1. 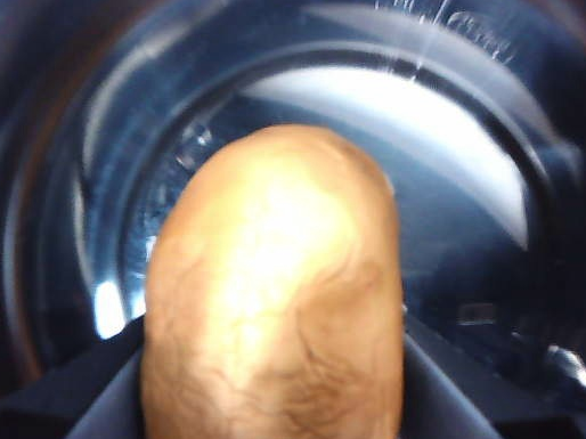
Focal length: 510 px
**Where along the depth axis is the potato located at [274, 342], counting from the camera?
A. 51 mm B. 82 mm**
B. 82 mm

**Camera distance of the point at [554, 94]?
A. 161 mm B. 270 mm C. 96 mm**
A. 161 mm

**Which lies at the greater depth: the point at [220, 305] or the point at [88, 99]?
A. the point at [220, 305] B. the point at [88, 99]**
B. the point at [88, 99]

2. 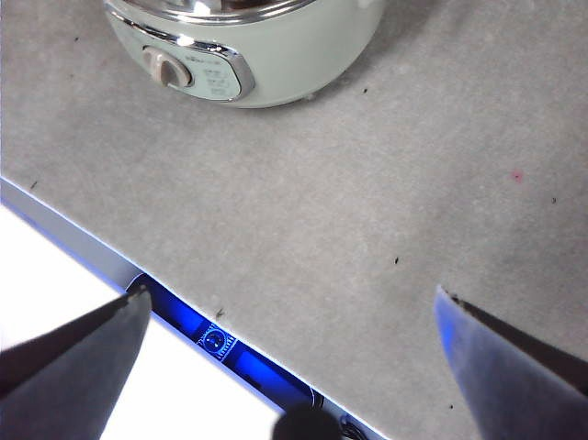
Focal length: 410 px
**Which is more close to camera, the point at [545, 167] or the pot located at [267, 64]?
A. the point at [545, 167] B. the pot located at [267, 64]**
B. the pot located at [267, 64]

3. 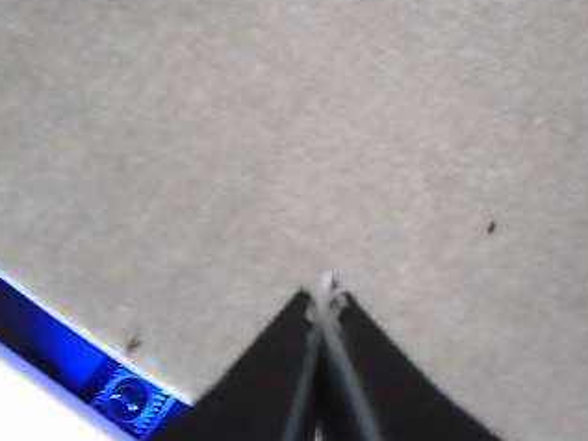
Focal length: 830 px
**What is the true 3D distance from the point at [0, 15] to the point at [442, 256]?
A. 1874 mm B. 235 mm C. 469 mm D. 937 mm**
B. 235 mm

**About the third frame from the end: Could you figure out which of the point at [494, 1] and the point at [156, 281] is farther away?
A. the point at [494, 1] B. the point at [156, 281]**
A. the point at [494, 1]

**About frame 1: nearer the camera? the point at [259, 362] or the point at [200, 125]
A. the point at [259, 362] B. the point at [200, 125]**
A. the point at [259, 362]

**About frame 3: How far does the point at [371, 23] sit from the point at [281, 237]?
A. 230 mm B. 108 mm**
B. 108 mm

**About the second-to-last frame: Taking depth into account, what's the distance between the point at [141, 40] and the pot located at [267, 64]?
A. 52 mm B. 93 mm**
B. 93 mm

